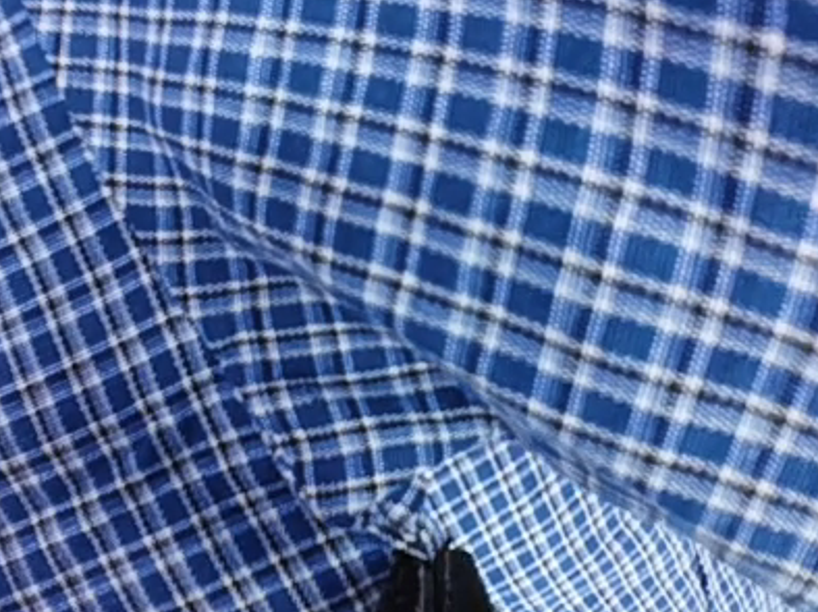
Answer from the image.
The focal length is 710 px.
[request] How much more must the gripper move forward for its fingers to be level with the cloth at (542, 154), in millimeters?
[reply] Approx. 8 millimeters.
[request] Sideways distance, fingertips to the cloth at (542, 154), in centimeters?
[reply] Right 1.1 centimeters.
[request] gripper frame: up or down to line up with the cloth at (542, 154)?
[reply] Up.
